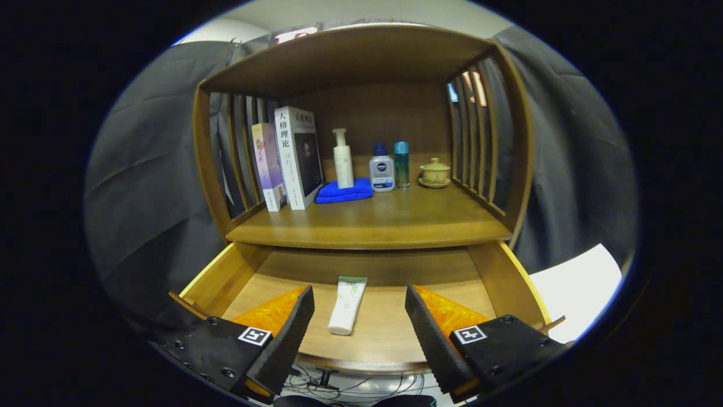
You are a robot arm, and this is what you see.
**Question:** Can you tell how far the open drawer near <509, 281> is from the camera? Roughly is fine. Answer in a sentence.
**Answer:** In this image, the depth of the open drawer near <509, 281> is roughly 19cm.

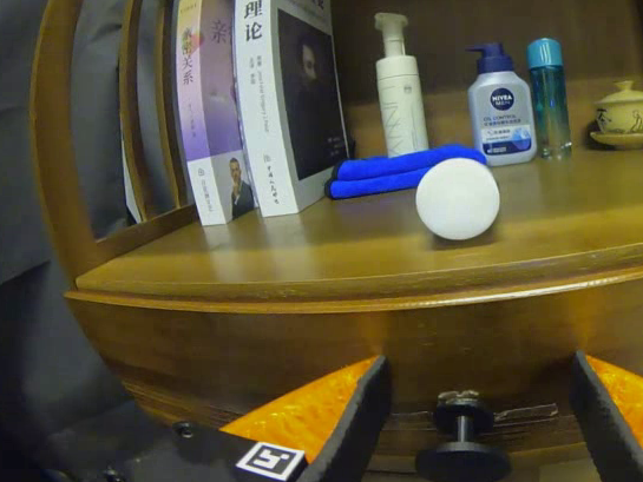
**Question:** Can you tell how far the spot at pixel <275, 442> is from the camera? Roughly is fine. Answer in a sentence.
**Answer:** In this image, the depth of the spot at pixel <275, 442> is roughly 10cm.

